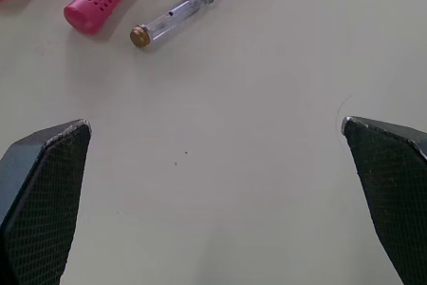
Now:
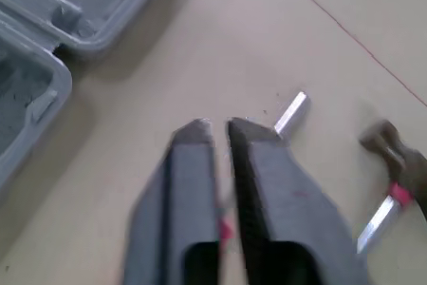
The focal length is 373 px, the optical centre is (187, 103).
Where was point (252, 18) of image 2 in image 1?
out of view
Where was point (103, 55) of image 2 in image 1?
out of view
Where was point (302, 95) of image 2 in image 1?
out of view
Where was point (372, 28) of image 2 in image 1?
out of view
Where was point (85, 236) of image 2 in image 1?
out of view
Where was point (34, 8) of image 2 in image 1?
out of view
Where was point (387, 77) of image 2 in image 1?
out of view
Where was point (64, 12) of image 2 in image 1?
out of view
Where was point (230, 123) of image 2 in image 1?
on the gripper
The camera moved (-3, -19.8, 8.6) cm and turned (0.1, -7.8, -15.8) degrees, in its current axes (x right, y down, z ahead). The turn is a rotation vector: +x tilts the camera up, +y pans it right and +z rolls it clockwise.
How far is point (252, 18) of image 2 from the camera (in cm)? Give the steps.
In image 1: out of view, so can't triangulate
Depth by eye ~ 22.9 cm
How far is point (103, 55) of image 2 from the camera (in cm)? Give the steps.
In image 1: out of view, so can't triangulate
Depth by eye ~ 19.3 cm
